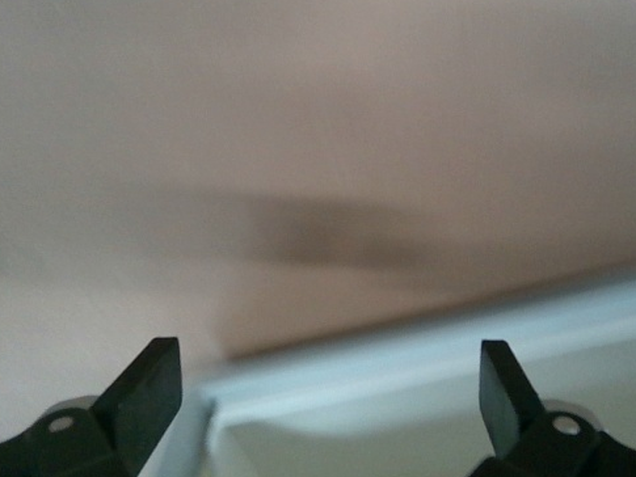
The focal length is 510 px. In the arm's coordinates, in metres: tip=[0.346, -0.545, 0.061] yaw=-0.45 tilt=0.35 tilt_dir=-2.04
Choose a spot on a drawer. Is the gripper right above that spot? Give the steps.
Drawer: at (463, 362)
Going straight down, the gripper lands at: (339, 250)
Error right in the image ≈ 0.056 m
Error up in the image ≈ -0.049 m
Image right, in the arm's axes = (cos(yaw), sin(yaw)) = (cos(-0.45), sin(-0.45)) = (0.900, -0.435)
Image up, in the arm's axes = (-sin(yaw), cos(yaw)) = (0.435, 0.900)
Move = error right * image right + error up * image up = 0.056 * (0.900, -0.435) + (-0.049) * (0.435, 0.900) = (0.029, -0.068) m
Goal = tip + move = (0.346, -0.545) + (0.029, -0.068) = (0.375, -0.613) m
Distance to move = sqrt(0.029^2 + (-0.068)^2) = 0.074 m
Lined up (within 0.02 m)? 0.074 >= 0.02, so no
